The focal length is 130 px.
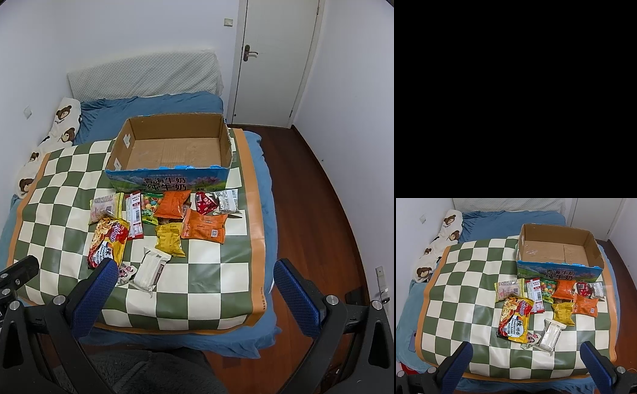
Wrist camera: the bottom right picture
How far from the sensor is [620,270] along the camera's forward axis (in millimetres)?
1486

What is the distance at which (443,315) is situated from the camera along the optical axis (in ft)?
1.353

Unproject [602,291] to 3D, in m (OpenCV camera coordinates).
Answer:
(0.319, -0.022, 0.406)

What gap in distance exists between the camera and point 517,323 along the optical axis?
14.64 inches

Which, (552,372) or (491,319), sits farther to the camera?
(491,319)

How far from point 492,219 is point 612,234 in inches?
73.97

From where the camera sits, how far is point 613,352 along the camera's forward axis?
0.317 meters

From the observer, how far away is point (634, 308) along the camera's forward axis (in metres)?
1.182

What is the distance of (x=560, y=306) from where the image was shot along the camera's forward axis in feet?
1.285

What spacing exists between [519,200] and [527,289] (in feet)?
4.565

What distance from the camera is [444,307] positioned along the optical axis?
0.423m

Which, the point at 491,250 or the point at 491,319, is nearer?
the point at 491,319

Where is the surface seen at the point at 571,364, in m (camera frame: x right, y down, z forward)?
(0.154, 0.194, 0.309)

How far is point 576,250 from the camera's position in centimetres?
52.0

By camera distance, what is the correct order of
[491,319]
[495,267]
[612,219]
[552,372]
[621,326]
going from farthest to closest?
[612,219], [621,326], [495,267], [491,319], [552,372]

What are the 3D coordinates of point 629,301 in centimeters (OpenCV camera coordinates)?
(148.7, 5.0, 123.6)

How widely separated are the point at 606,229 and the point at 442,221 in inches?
91.59

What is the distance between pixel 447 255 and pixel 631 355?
1.885 meters

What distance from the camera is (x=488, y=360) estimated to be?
34.3cm

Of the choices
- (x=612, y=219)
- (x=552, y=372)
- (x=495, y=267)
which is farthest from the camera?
(x=612, y=219)

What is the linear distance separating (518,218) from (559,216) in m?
0.507

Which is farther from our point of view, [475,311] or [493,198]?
[493,198]

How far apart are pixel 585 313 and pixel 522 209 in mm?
1490
